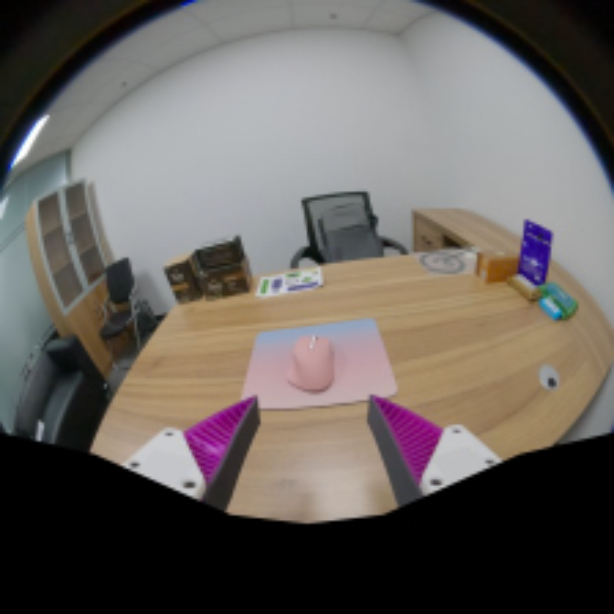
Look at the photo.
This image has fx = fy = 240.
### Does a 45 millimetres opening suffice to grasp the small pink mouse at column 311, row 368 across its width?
no

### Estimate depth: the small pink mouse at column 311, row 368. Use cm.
38.2 centimetres

